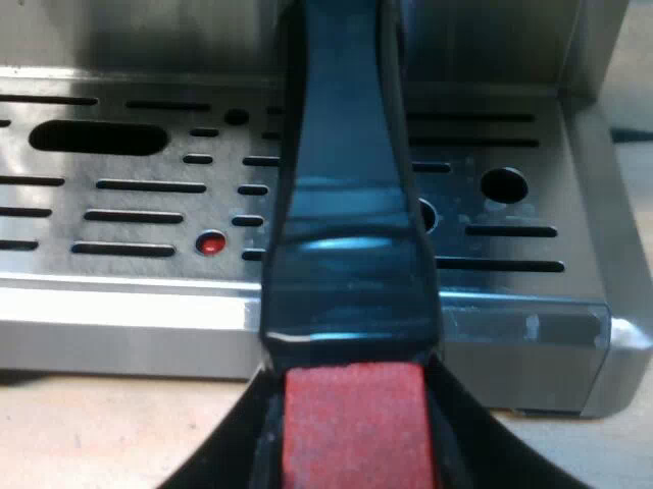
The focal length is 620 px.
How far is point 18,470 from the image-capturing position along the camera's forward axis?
9.37 inches

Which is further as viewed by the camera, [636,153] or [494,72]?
[636,153]

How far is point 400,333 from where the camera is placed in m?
0.09

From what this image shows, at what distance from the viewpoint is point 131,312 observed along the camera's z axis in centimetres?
22.1

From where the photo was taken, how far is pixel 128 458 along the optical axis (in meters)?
0.24

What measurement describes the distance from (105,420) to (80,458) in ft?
0.06

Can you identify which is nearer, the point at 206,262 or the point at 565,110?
the point at 206,262

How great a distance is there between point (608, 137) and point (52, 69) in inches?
9.85

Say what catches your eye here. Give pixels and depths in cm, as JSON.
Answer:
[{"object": "slotted tray", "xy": [121, 295], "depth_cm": 22.2}]

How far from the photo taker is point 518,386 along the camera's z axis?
0.747ft

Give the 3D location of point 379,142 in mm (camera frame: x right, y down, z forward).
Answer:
(7, -18, 100)

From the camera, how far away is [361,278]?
0.09m

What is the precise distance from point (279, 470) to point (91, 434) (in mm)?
194

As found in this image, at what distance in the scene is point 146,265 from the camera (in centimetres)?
22.7

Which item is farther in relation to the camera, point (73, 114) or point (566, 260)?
point (73, 114)

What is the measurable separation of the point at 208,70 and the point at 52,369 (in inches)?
5.73

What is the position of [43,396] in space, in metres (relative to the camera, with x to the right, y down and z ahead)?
(-0.119, 0.058, 0.256)

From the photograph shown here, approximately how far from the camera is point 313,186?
0.313 ft
